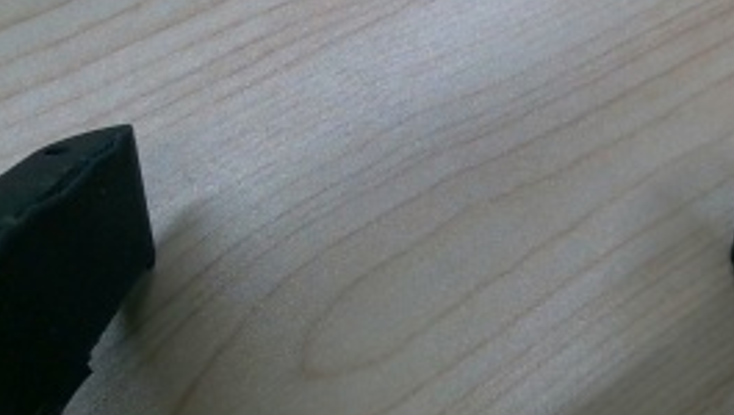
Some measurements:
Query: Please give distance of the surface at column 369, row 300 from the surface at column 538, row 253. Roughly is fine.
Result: 0.03 m
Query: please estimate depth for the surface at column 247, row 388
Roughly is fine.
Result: 0.10 m
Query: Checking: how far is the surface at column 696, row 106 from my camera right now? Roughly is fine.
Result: 0.10 m
